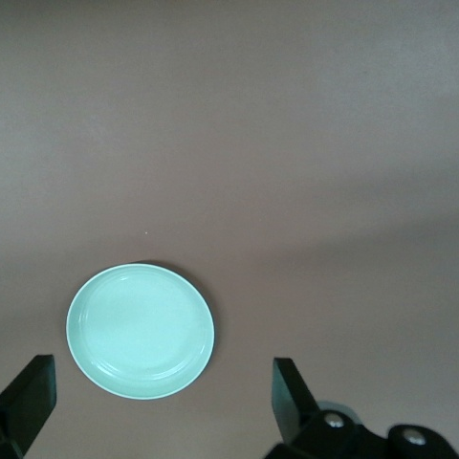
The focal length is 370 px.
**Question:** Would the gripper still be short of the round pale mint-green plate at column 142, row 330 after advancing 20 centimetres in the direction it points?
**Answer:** yes

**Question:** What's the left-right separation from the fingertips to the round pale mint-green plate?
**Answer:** 5.5 centimetres to the left

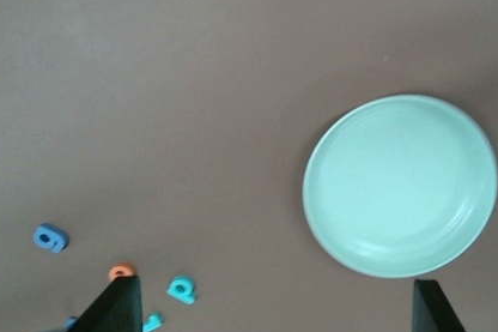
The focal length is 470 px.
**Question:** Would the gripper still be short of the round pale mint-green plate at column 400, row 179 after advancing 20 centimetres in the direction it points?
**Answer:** yes

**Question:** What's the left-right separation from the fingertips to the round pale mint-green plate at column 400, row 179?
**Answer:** 10.7 centimetres to the right

